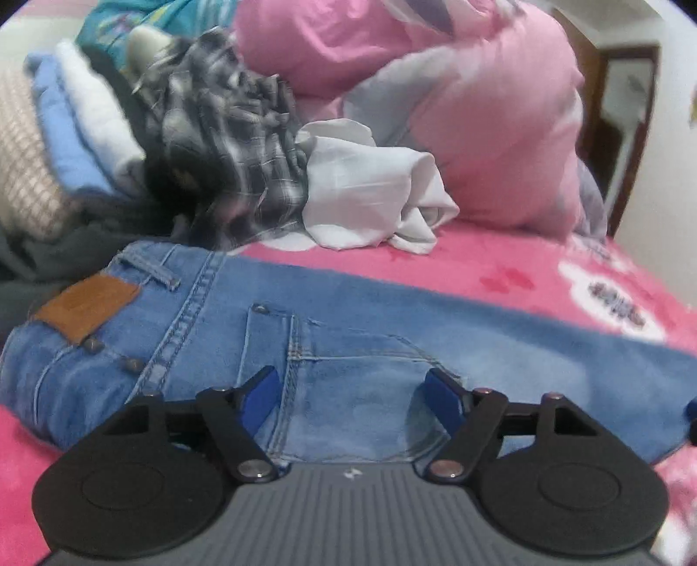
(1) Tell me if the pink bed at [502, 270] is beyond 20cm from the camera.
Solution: yes
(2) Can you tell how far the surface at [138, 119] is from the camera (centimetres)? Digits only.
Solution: 19.6
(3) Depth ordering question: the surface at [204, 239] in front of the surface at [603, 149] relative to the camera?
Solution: yes
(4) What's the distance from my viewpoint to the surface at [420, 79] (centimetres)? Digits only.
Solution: 36.5
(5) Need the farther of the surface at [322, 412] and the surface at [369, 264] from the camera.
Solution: surface at [369, 264]
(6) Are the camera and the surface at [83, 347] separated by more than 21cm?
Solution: no
